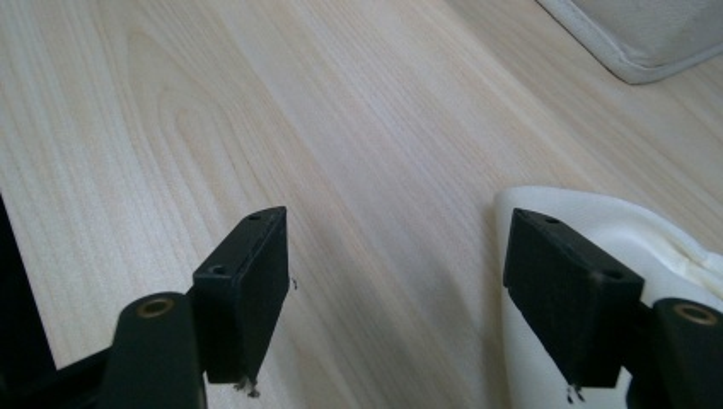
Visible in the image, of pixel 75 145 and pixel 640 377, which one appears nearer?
pixel 640 377

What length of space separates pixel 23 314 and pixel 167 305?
0.352 ft

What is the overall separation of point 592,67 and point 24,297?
242 millimetres

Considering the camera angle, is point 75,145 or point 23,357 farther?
point 75,145

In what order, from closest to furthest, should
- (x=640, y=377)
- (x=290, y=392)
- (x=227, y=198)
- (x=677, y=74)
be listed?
(x=640, y=377)
(x=290, y=392)
(x=227, y=198)
(x=677, y=74)

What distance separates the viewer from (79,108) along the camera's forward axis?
15.3cm

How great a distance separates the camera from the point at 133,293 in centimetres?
12.6

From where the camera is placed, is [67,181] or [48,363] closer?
[48,363]

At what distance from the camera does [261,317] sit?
77 millimetres

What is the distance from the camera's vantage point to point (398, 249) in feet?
0.43

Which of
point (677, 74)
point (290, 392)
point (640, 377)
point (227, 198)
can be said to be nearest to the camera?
point (640, 377)

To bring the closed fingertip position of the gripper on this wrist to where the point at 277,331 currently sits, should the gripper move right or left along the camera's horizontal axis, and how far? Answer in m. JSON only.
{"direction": "left", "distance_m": 0.037}

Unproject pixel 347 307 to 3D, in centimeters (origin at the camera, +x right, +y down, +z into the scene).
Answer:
(-0.5, 3.5, 12.5)

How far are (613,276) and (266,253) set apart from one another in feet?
0.22

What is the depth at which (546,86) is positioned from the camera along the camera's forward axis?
15.9cm

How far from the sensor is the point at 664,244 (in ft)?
0.40

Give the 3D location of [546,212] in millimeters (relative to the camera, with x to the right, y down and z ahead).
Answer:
(62, 3, 124)

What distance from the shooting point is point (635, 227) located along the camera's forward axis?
0.12 metres

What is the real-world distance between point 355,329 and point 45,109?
0.509 ft

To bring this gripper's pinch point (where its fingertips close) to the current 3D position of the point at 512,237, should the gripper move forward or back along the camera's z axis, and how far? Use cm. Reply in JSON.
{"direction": "back", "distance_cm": 2.1}

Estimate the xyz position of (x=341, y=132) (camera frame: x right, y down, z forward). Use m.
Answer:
(-0.008, -0.029, 0.150)

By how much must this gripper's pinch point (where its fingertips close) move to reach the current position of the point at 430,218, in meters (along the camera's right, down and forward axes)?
(0.017, -0.001, 0.024)

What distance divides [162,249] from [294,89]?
8.2 centimetres

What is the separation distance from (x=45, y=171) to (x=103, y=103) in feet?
0.11

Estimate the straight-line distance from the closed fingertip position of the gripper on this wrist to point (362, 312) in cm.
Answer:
3.3

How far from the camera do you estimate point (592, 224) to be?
0.414 feet

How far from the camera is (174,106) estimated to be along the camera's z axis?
0.15m
